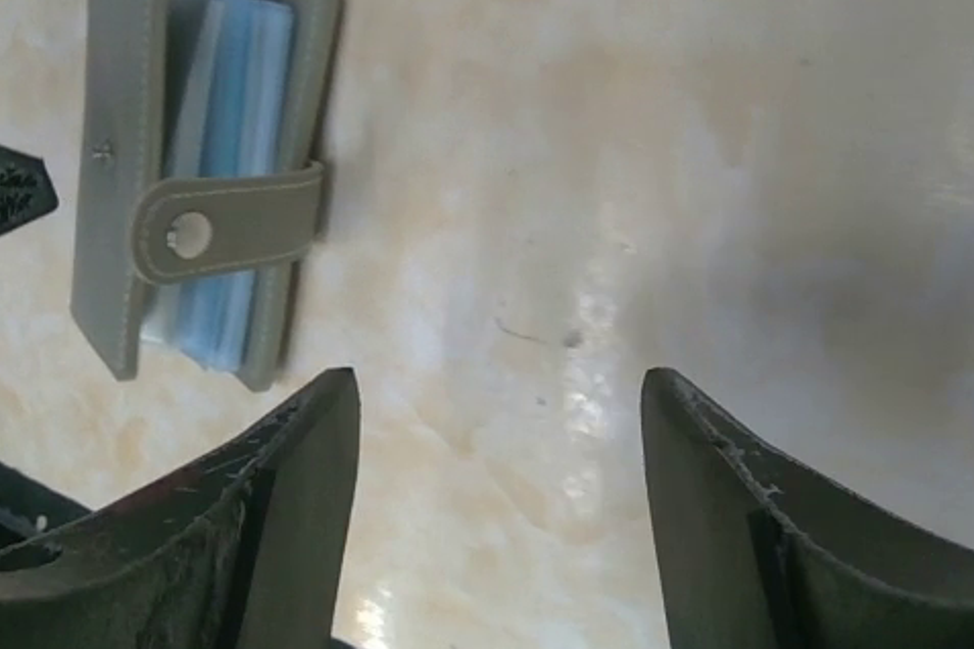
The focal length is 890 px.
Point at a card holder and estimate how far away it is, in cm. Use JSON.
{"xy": [170, 229], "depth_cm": 18.1}
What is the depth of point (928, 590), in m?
0.063
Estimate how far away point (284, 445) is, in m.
0.104
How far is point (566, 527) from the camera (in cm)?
18.5
